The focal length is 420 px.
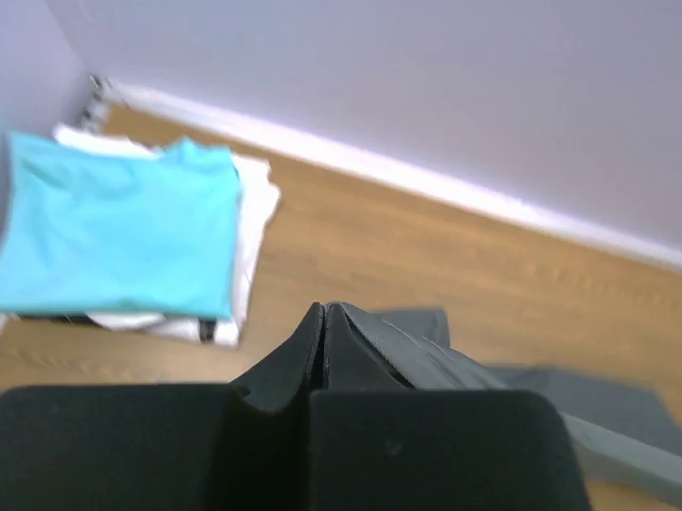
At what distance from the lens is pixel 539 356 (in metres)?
0.558

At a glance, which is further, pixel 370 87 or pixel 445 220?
pixel 445 220

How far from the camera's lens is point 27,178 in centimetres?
43.5

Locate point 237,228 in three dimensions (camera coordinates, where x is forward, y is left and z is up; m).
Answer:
(0.460, 0.118, 0.036)

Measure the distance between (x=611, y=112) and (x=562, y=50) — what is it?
94mm

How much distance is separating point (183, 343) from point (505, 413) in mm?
497

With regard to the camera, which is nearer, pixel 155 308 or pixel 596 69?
pixel 596 69

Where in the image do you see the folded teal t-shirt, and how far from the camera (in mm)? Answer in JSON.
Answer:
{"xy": [118, 229], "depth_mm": 448}

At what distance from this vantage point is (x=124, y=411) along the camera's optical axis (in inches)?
1.26

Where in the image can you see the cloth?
(425, 350)

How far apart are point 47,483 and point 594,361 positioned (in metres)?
0.665

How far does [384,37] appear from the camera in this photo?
38.8 centimetres

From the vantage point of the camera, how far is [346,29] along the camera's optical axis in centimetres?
38.9

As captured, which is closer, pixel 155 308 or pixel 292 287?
pixel 155 308

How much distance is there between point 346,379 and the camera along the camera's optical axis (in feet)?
0.262

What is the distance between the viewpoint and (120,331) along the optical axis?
471mm

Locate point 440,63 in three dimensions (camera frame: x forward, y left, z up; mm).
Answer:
(400, -93, 191)

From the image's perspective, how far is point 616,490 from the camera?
1.687 ft

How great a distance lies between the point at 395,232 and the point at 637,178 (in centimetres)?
29.3
